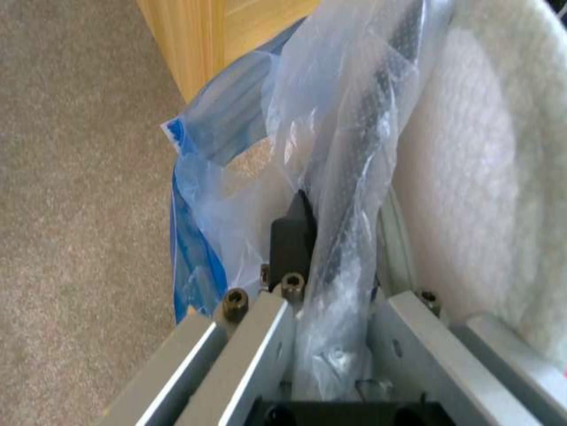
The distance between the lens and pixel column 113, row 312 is 39.4 centimetres.
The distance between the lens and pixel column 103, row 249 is 41.0 centimetres.
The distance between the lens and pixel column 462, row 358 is 6.9 centimetres.
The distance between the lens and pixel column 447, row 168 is 10.2 centimetres.
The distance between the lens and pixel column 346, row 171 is 9.9 centimetres.
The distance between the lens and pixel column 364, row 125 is 10.1 centimetres.
